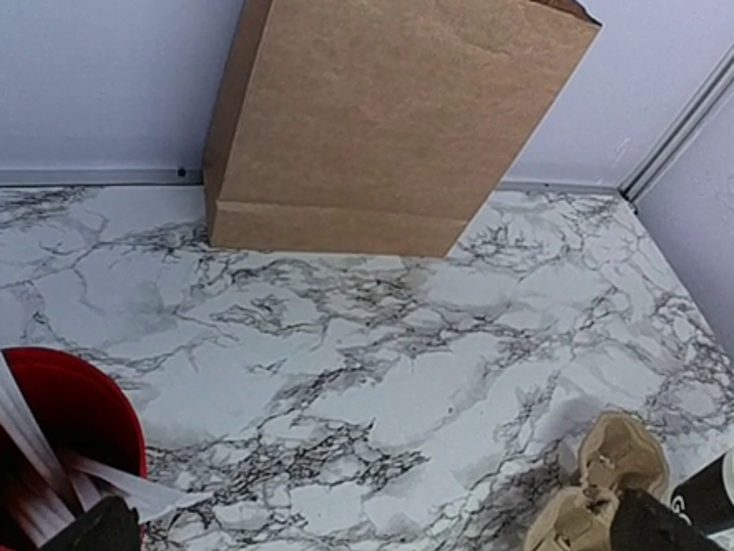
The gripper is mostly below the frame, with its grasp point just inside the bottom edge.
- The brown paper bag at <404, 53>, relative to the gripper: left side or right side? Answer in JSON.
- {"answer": "right"}
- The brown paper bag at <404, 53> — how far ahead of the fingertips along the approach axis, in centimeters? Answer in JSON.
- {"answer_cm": 34.6}
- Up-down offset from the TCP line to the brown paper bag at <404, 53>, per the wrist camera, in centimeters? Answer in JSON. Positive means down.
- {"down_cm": -4.7}
